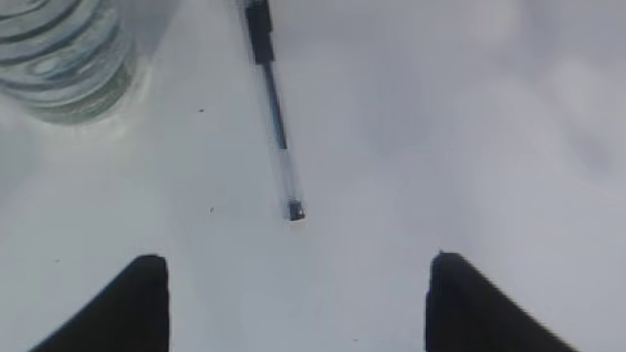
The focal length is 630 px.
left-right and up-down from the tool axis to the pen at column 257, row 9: left: 2 centimetres and up: 1 centimetre
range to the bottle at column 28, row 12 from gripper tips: 11 centimetres
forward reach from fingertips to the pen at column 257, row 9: 24 centimetres
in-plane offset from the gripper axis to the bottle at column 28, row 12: left: 7 centimetres and up: 4 centimetres
